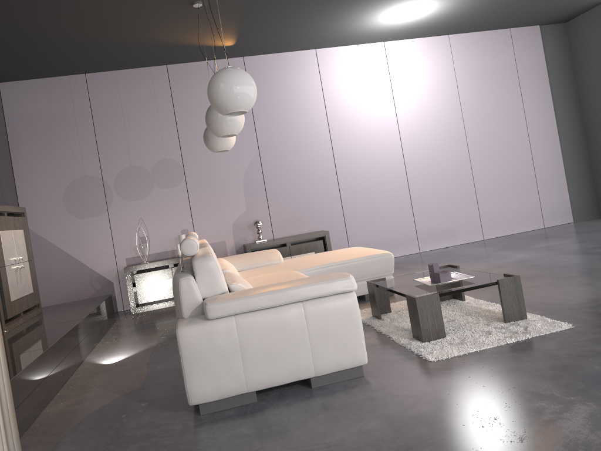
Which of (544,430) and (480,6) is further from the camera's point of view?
(480,6)

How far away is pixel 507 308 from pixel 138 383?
92.1 inches

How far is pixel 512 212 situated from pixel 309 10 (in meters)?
4.21

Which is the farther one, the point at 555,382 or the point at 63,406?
the point at 63,406

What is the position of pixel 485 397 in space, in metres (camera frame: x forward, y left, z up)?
(2.21, -0.79, -0.84)

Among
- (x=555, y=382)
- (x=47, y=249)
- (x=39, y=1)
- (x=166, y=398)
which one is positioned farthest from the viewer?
(x=47, y=249)

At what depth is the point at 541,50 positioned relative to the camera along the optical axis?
779 centimetres

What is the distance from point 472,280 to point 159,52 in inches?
180

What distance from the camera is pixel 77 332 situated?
13.4 ft

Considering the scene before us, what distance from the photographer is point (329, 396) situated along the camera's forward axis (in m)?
2.51

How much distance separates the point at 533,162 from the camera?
769 centimetres

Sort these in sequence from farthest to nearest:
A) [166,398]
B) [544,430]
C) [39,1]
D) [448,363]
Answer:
[39,1], [166,398], [448,363], [544,430]

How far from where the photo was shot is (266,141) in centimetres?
691

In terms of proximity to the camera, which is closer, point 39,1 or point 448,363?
point 448,363

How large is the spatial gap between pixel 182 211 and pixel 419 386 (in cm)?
475

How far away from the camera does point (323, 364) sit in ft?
8.66

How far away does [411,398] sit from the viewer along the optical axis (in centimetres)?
232

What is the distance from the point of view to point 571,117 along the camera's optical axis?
787 cm

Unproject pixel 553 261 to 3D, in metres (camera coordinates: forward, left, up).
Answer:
(4.98, -2.42, -0.59)

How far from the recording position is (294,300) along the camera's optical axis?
262 centimetres

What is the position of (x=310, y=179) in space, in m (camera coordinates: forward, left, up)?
(7.01, -0.14, 0.27)

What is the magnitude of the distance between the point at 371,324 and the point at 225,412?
4.81ft

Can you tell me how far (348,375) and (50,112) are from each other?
536 cm
